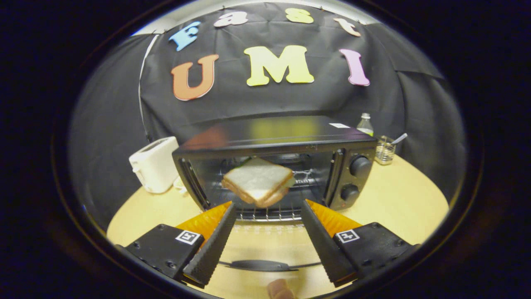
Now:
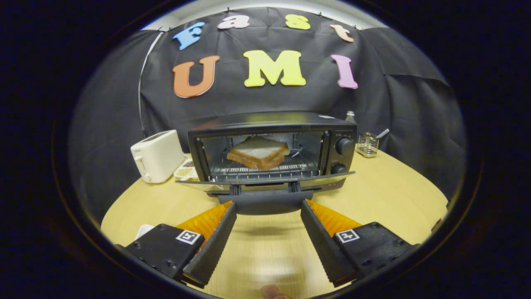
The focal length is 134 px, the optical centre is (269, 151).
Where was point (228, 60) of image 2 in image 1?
[228, 58]
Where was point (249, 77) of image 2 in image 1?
[252, 75]
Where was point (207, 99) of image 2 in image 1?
[208, 101]
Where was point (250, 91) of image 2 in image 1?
[253, 91]
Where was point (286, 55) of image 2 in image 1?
[291, 50]
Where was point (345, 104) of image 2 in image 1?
[358, 102]
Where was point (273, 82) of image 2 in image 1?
[278, 80]
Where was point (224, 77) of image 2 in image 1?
[225, 77]
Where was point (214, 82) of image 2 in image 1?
[215, 82]
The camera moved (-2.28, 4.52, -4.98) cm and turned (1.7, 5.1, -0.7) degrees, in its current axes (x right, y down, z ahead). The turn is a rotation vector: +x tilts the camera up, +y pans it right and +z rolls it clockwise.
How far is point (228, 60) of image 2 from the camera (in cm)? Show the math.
Same point in image 1: (228, 58)
Lens distortion: too large to triangulate
Depth ~ 57.3 cm
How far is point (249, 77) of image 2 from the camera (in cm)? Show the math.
Same point in image 1: (252, 75)
Lens distortion: too large to triangulate
Depth ~ 61.9 cm
